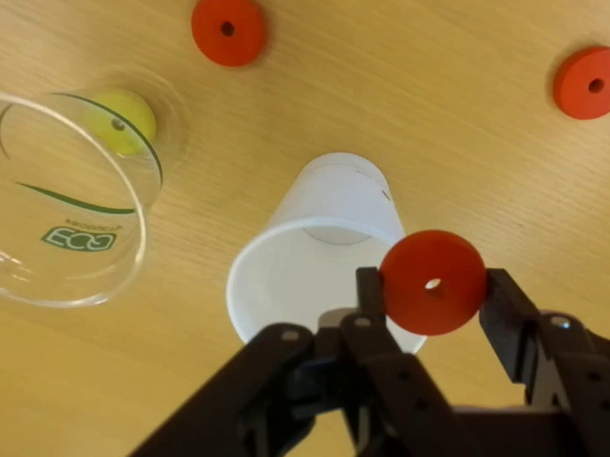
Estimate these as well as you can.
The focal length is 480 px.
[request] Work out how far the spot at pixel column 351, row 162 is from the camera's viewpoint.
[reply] Roughly 10.7 inches.
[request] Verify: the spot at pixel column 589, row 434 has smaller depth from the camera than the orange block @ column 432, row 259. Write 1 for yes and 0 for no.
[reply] 1
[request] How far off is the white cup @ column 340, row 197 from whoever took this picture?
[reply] Roughly 8.2 inches.
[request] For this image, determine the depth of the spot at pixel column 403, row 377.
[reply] Roughly 3.7 inches.
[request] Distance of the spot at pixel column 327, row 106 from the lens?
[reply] Roughly 10.8 inches.
